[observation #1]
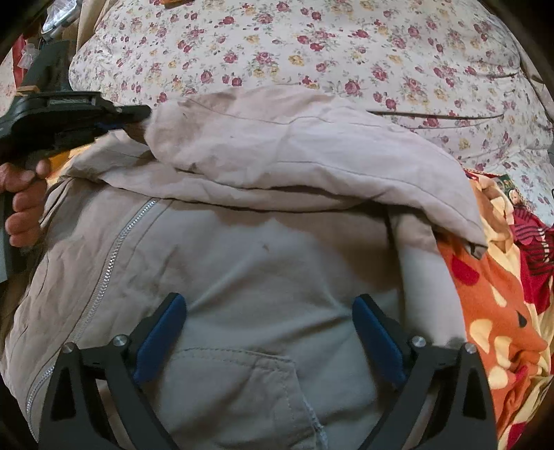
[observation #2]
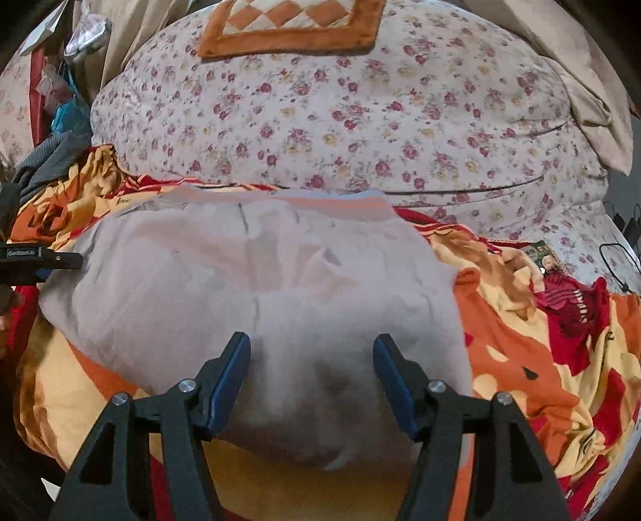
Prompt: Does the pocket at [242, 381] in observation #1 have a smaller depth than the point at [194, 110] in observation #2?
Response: Yes.

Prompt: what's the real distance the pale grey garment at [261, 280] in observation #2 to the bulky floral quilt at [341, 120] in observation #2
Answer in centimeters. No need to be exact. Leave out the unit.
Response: 35

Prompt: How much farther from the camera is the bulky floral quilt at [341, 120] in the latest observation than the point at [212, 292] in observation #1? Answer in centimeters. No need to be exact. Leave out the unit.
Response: 27

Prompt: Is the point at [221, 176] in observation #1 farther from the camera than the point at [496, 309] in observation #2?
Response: No.

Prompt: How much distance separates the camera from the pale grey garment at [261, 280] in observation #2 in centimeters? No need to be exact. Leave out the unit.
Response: 17

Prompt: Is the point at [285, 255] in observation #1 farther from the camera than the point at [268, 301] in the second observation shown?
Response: No.

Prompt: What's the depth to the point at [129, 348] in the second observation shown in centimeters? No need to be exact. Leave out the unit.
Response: 12

